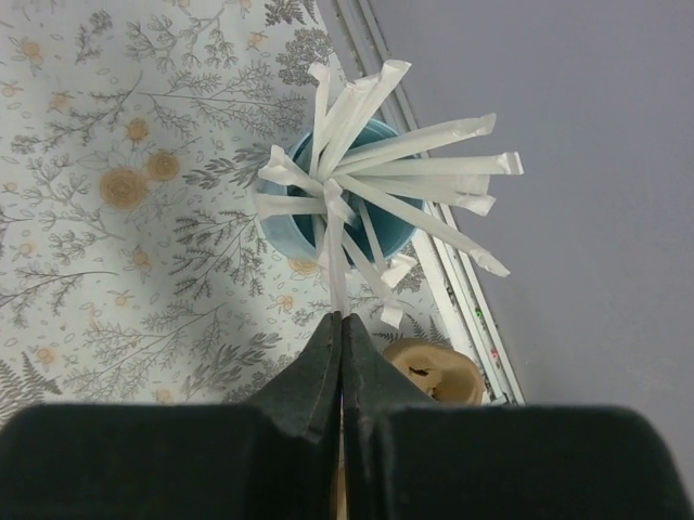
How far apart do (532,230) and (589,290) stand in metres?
0.075

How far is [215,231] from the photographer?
17.76 inches

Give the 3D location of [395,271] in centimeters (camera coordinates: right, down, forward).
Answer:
(3.0, 0.7, 29.0)

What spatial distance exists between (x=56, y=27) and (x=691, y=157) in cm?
50.5

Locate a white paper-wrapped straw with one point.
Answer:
(336,272)

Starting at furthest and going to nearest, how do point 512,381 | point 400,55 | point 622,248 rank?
1. point 512,381
2. point 400,55
3. point 622,248

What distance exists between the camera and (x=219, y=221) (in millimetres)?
452

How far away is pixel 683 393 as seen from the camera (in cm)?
37.3

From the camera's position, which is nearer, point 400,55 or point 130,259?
point 130,259

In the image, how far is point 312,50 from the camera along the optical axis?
0.476 m

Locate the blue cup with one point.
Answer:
[298,232]

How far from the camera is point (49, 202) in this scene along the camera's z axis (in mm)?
410

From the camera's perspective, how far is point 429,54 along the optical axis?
1.530 ft

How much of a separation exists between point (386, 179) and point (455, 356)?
7.49 inches

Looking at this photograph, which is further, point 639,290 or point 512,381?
point 512,381

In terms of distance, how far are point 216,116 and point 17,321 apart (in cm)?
25.5

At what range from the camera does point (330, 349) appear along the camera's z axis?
4.32 inches

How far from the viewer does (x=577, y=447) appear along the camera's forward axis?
0.103 ft

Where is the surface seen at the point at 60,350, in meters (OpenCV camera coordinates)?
(-0.256, 0.081, 0.414)
